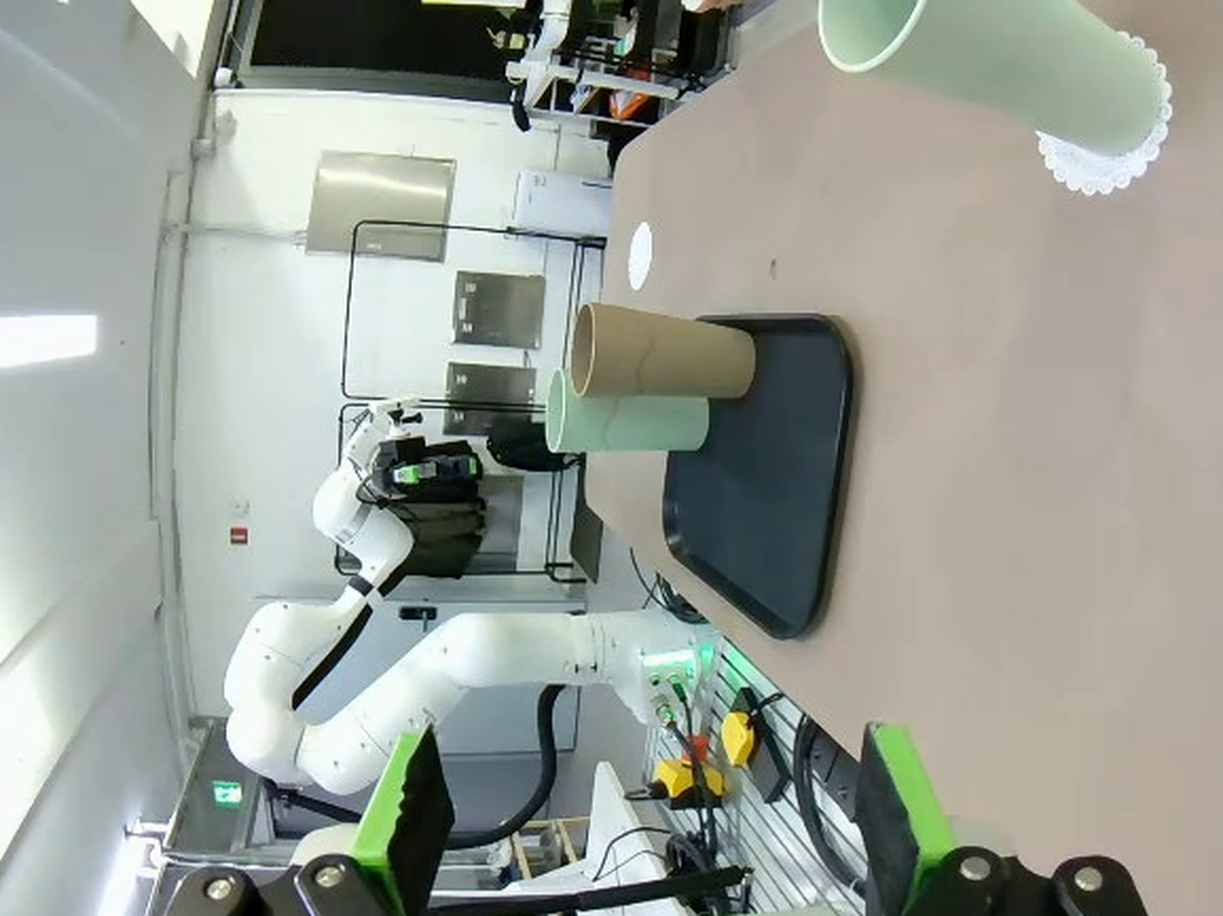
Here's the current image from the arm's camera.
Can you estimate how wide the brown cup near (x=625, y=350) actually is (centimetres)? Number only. 7.0
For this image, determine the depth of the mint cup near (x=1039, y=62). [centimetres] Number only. 24.2
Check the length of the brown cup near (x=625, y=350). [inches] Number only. 6.6
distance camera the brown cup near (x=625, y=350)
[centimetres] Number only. 63.6
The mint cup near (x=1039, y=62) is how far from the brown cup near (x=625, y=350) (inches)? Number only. 17.0
